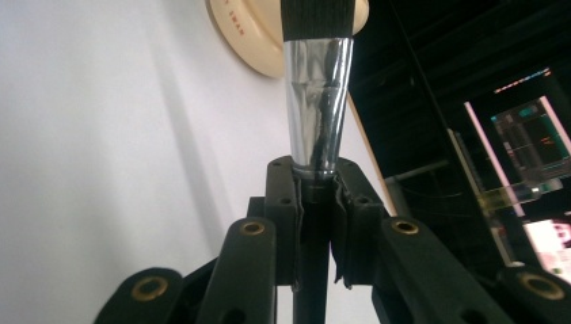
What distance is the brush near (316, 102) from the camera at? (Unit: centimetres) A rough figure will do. 8
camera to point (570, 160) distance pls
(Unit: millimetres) 1287
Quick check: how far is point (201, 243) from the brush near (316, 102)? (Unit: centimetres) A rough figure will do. 10
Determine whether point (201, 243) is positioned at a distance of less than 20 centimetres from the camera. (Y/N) Y.
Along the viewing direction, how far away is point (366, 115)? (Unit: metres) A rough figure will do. 1.70
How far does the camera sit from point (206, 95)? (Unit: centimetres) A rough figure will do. 19
